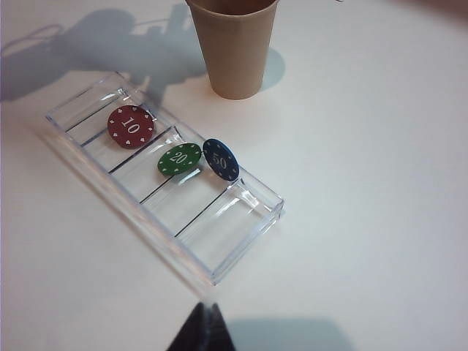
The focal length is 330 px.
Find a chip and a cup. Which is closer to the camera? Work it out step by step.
Chip: at (130, 126), depth ≈ 29.5 cm
Cup: at (232, 28), depth ≈ 25.6 cm
Depths: 25.6 < 29.5
Answer: cup
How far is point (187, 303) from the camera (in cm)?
22.7
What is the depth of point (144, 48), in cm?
37.4
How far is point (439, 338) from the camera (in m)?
0.211
